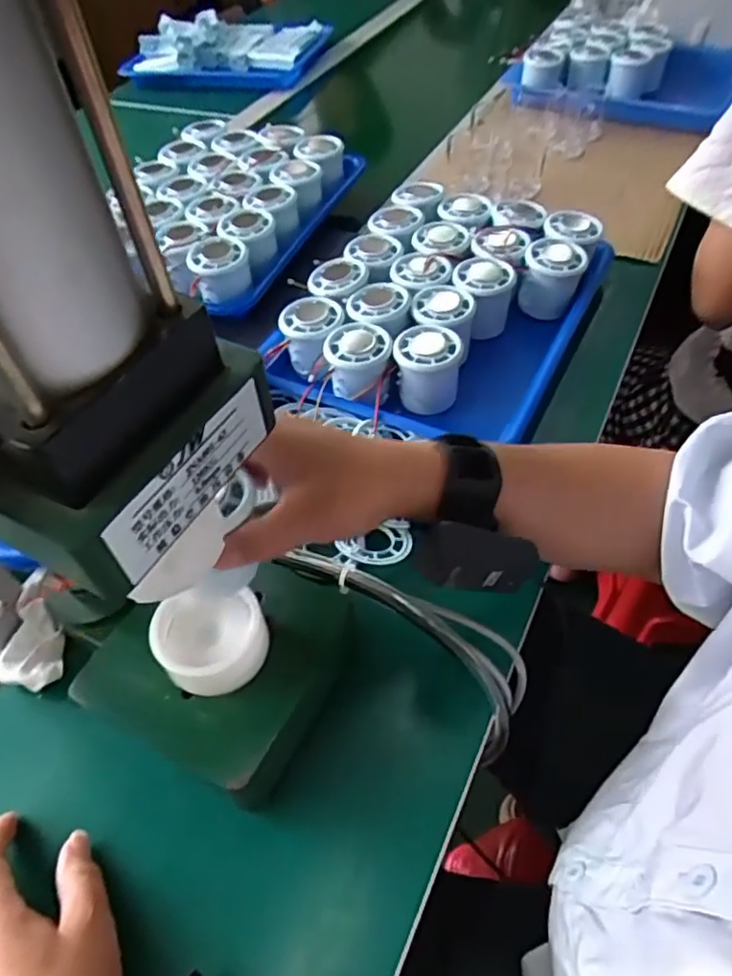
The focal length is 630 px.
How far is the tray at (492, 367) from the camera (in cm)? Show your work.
Opposite edges: (267, 376), (613, 260)
Physical span ≈ 34.0 cm
Span in pixels = √((613 − 267)² + (376 − 260)²) = 365 px
Distance = focal length × physical span ÷ span in pixels = 630 × 34.0 ÷ 365 = 58.7 cm
